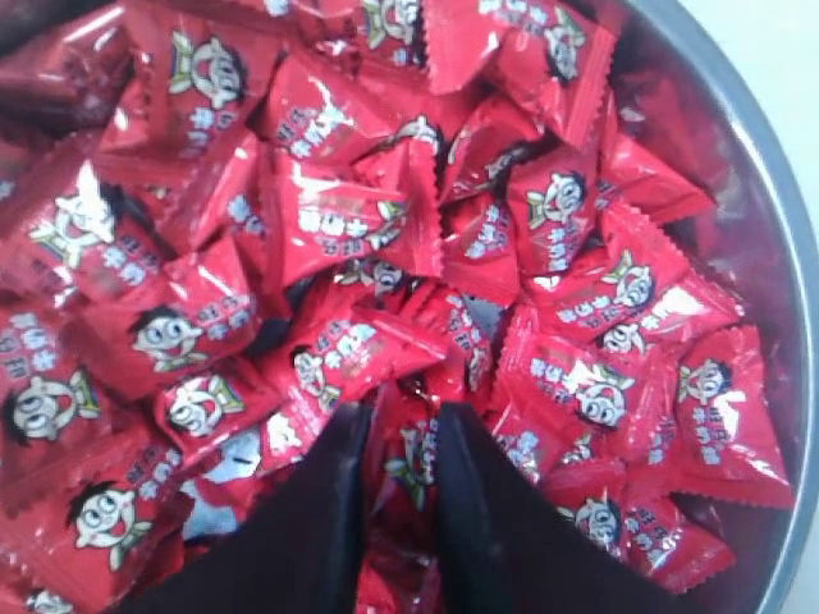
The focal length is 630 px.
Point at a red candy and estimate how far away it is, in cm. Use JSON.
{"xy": [730, 459], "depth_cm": 16.0}
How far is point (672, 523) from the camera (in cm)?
17.2
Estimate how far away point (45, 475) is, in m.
0.124
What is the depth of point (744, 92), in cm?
14.4
